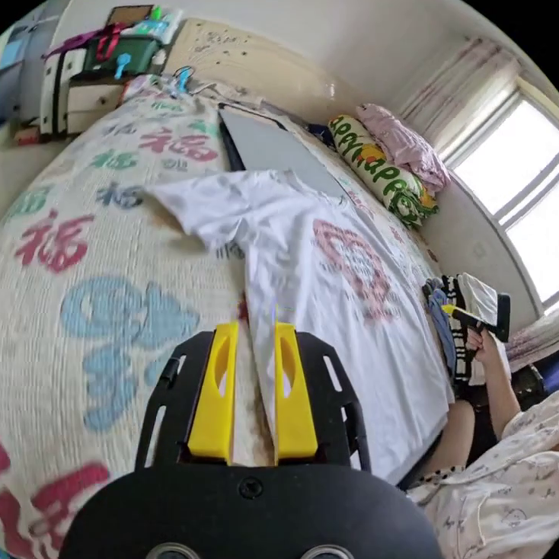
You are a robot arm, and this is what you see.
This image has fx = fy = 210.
lens-to-point column 82, row 430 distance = 131 mm
point column 249, row 348 distance from viewpoint = 328 mm
point column 188, row 270 distance from viewpoint = 352 mm
